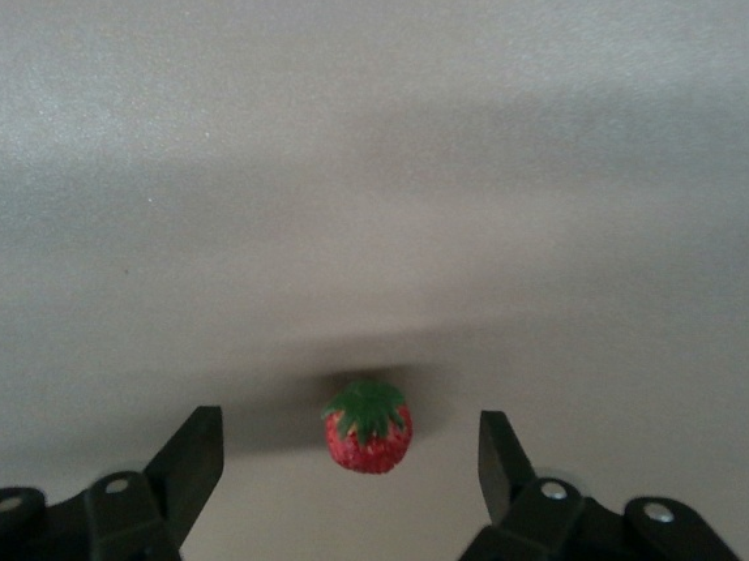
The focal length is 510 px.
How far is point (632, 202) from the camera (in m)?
0.177
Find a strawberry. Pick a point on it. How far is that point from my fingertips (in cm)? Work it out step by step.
Where the fingertips would meet: at (350, 444), depth ≈ 16.4 cm
Strawberry: at (368, 416), depth ≈ 16.9 cm
Ahead = object depth - fingertip depth = 16.9 - 16.4 = 0.5 cm
Right of the fingertips ≈ 0.6 cm
Down from the fingertips ≈ -0.7 cm
Distance = sqrt(ahead^2 + right^2 + down^2) = sqrt(0.5^2 + 0.6^2 + (-0.7)^2) = 1.0 cm
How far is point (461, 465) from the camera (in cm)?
19.9
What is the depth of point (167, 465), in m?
0.118
